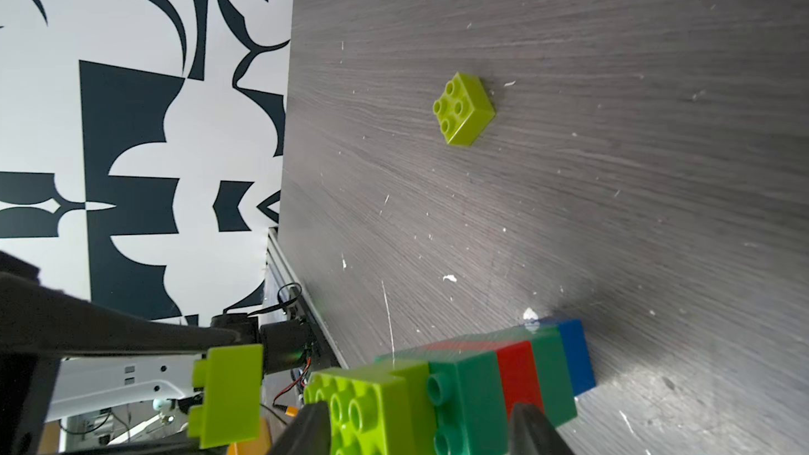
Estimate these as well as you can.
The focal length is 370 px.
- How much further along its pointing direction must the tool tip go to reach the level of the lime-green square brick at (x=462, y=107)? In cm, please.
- 17.7 cm
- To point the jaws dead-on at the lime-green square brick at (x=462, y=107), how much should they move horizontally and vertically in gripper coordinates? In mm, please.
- right: 21 mm, then up: 35 mm
